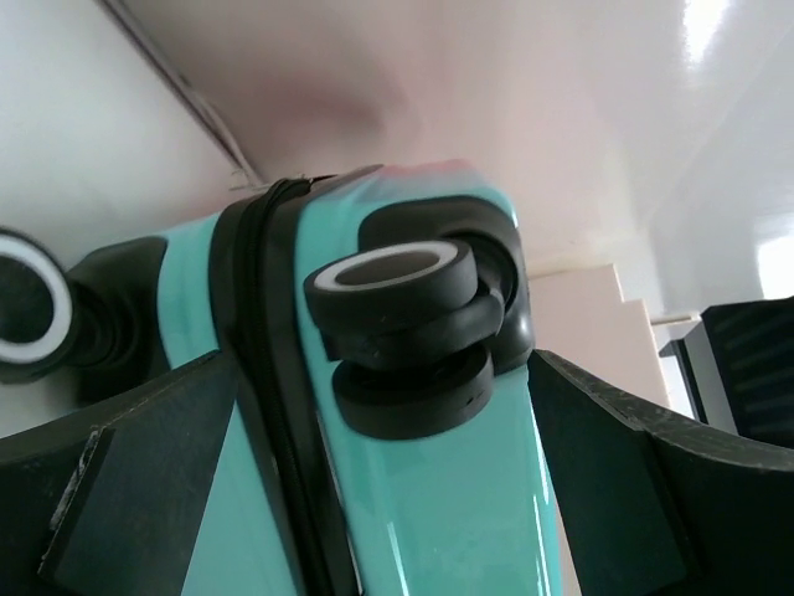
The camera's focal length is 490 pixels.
Query: Starting at the black-and-white wheel near column 37, row 309 and applying the offset to the teal shell near column 450, row 509 twice, on which side of the teal shell near column 450, row 509 do you land, right or left?
Result: right
Query: If pixel rows were numbered from the bottom of the photo upward, which of the teal shell near column 450, row 509 or the black-and-white wheel near column 37, row 309 would sit on a higher-numbered row?
Result: the black-and-white wheel
Query: Hit the zip near column 254, row 220 from its right side, as seen in the image: would it move toward the picture's middle?
Result: no
Query: Suppose the image is mirrored so that its top and bottom trade places. Is the black-and-white wheel near column 37, row 309 then on the right or left side?
Result: left
Query: Picture this frame reflected across its horizontal center line. On which side of the black wheel near column 419, row 402, left or right, does the zip near column 254, row 220 land?
Result: left
Query: Treated as a south-up map, would the zip near column 254, row 220 lie to the north of the teal shell near column 450, row 509?
Result: no
